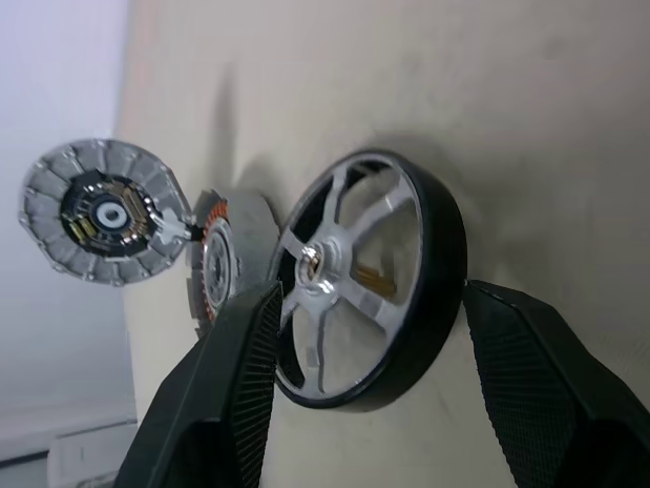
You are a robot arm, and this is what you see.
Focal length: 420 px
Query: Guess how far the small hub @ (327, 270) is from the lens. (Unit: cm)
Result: From the viewpoint of this photo, the small hub @ (327, 270) is 13.1 cm away.
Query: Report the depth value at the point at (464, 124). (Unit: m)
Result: The point at (464, 124) is at a depth of 0.116 m.
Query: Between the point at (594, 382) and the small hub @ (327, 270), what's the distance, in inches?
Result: The estimated distance from the small hub @ (327, 270) to the point at (594, 382) is 3.2 in.
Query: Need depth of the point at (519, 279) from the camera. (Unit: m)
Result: In camera coordinates, the point at (519, 279) has a depth of 0.103 m.
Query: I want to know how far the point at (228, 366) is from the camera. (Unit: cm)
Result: The distance from the camera to the point at (228, 366) is 6.5 cm.
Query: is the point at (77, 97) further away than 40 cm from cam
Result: Yes
